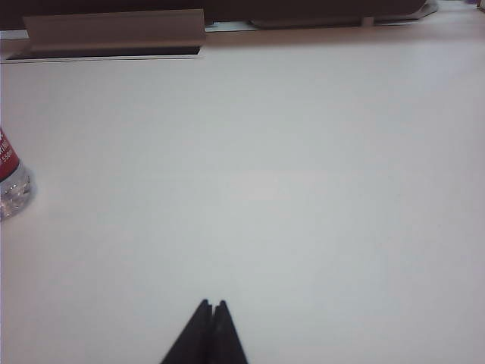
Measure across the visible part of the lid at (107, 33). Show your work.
True size ≈ 36.3 cm
Edges: (28, 36), (205, 31)
Size in pixels = √((205 − 28)² + (36 − 31)²) = 177 px
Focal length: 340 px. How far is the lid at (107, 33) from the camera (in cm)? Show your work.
Distance from the camera = focal length × true size / size in pixels = 340 × 36.3 / 177 = 69.7 cm
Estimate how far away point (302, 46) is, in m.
0.62
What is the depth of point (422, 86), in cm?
46.3
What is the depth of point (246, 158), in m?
0.35
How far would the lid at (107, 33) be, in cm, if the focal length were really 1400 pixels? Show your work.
Distance from the camera = focal length × true size / size in pixels = 1400 × 36.3 / 177 = 287.1 cm
